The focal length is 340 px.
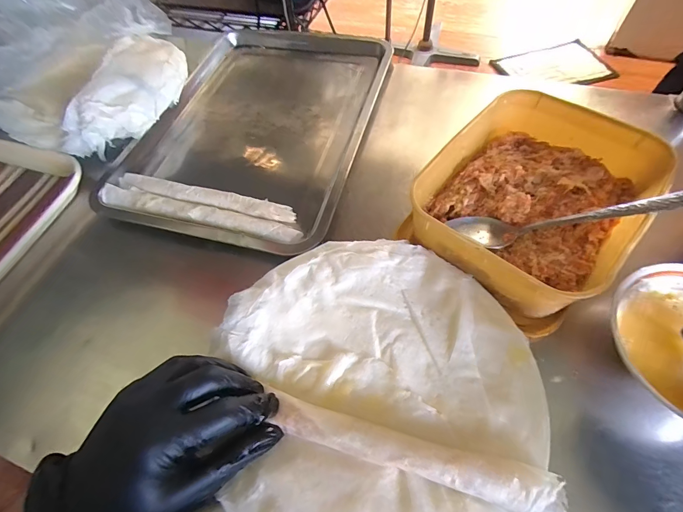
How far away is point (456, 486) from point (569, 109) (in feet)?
1.12

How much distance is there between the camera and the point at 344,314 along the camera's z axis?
11.27 inches

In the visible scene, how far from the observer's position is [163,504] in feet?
0.63

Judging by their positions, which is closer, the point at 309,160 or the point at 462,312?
the point at 462,312

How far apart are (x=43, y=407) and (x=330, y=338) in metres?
0.58

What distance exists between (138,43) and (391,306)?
1.682 ft

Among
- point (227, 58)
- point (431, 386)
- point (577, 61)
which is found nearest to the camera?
point (431, 386)

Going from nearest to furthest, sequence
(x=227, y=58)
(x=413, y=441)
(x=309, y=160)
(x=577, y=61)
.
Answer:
(x=413, y=441), (x=309, y=160), (x=227, y=58), (x=577, y=61)

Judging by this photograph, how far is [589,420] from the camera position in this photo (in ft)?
0.86

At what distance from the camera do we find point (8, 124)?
0.44 meters

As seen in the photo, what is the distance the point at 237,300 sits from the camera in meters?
0.29

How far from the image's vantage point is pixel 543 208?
301 millimetres

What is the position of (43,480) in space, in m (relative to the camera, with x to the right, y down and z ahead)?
(-0.174, 0.131, 0.197)

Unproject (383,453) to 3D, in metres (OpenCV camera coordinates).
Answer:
(0.027, 0.129, 0.219)

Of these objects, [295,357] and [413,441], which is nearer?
[413,441]

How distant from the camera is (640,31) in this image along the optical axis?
1.59 meters

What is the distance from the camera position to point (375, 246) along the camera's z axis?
310mm

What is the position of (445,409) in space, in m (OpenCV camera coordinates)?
(0.076, 0.112, 0.246)

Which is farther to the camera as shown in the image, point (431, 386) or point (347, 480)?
point (431, 386)

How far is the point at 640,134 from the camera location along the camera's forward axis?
302 mm

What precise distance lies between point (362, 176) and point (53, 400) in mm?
636

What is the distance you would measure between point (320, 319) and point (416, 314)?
0.08 meters

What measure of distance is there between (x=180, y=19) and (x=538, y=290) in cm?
103.7
